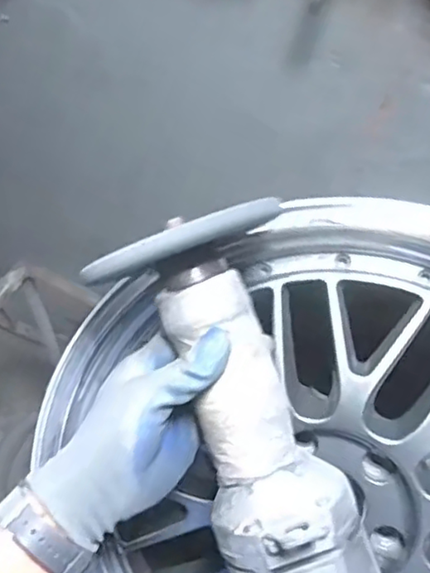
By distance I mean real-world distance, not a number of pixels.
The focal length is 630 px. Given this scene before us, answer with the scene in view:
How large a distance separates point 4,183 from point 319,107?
52.1 cm

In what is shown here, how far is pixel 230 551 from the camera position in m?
0.394

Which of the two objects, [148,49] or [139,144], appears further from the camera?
[139,144]

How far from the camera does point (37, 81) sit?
0.806 metres

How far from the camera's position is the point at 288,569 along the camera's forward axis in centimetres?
37.8

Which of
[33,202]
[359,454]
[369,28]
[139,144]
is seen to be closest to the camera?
[359,454]

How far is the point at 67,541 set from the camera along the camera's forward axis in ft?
1.232

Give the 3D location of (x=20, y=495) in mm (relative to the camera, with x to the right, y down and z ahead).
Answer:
(-123, 132, 382)

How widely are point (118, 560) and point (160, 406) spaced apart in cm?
28.1

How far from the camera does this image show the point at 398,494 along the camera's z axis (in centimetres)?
52.8

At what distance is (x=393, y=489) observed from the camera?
531mm

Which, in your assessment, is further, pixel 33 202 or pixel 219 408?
pixel 33 202

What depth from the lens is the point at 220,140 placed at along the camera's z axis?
781mm

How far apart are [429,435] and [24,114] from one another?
26.15 inches

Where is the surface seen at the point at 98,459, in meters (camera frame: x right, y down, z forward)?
(-0.073, 0.108, 0.381)

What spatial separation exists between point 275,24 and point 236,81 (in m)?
0.085

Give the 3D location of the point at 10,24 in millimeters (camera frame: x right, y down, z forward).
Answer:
(-248, -316, 751)

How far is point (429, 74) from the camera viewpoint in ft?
2.088

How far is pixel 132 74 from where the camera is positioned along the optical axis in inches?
29.52

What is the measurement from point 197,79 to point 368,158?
214 mm

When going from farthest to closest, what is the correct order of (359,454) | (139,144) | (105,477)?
(139,144)
(359,454)
(105,477)

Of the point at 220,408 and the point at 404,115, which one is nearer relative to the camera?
the point at 220,408

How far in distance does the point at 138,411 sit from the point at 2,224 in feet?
2.459
